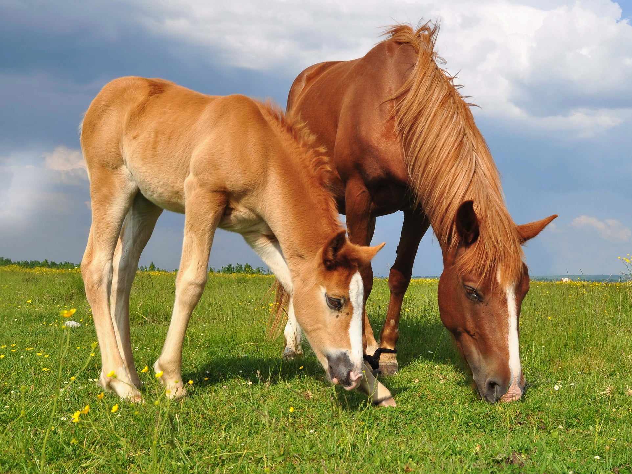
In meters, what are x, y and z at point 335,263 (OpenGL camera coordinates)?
(0.14, -0.19, -3.46)

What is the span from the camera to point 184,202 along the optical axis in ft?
13.3

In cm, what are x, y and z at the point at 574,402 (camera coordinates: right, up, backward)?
(209, -134, -397)

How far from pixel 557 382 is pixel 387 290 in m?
7.12

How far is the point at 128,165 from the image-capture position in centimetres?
427

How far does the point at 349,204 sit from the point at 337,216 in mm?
1017

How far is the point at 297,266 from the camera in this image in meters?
3.77

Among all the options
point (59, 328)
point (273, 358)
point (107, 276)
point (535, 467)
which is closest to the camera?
point (535, 467)

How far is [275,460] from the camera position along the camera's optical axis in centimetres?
283

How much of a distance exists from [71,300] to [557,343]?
26.0 feet

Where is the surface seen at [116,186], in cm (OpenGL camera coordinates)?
(-177, 44, -431)

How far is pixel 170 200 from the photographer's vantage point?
4.12 meters

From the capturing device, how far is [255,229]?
4.10 m

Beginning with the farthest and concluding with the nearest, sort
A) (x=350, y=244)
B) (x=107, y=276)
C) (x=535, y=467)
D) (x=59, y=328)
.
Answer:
(x=59, y=328)
(x=107, y=276)
(x=350, y=244)
(x=535, y=467)

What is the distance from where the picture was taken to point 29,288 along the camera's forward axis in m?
9.45

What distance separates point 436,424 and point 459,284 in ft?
3.44

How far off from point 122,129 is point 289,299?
260 cm

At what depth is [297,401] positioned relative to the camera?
3806 mm

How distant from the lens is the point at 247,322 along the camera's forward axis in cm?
649

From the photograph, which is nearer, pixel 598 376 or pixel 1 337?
pixel 598 376

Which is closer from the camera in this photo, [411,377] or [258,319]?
[411,377]

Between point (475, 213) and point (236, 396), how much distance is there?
7.62 feet

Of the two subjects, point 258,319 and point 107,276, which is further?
point 258,319
